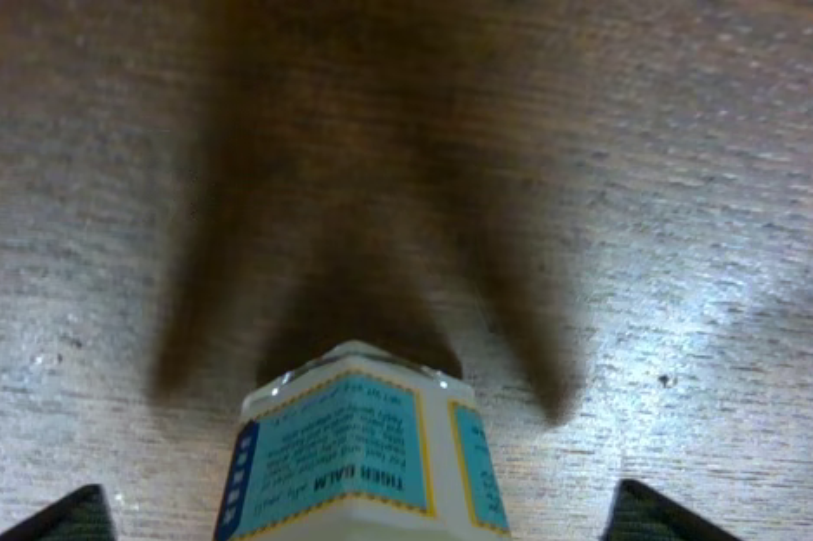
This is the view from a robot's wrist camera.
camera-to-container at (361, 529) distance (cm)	6.1
